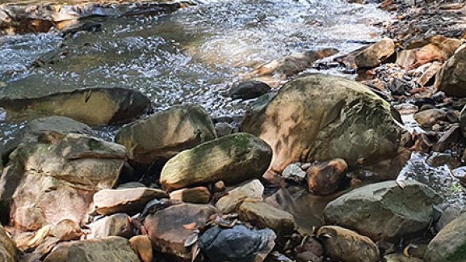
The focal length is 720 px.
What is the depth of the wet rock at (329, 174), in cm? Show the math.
Edge pixels: (306, 174), (347, 174)
Actual size ≈ 19.5 cm
Size in pixels = 347 - 306 = 41 px
Depth = focal length · actual size / size in pixels = 720 · 19.5 / 41 = 342.4 cm
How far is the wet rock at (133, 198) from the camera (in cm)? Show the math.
Edge pixels: (92, 201), (166, 197)
Actual size ≈ 32.4 cm
Size in pixels = √((166 - 92)² + (201 - 197)²) = 74 px
Depth = focal length · actual size / size in pixels = 720 · 32.4 / 74 = 315.2 cm
